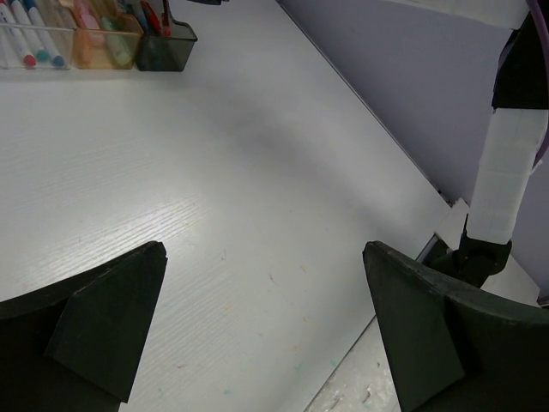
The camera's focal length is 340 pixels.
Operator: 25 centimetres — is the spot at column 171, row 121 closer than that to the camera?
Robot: Nope
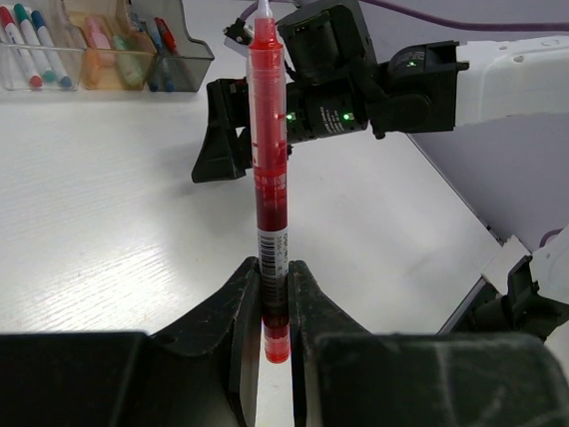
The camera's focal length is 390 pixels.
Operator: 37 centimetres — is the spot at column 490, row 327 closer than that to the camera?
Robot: Nope
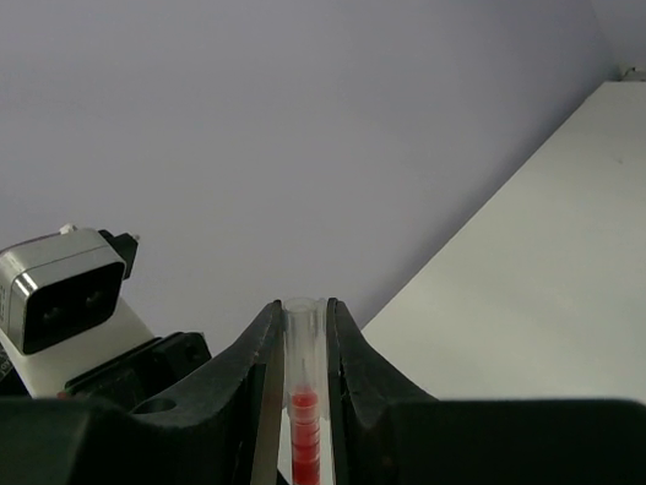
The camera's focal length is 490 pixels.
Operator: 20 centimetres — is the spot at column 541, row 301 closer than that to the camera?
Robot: Nope
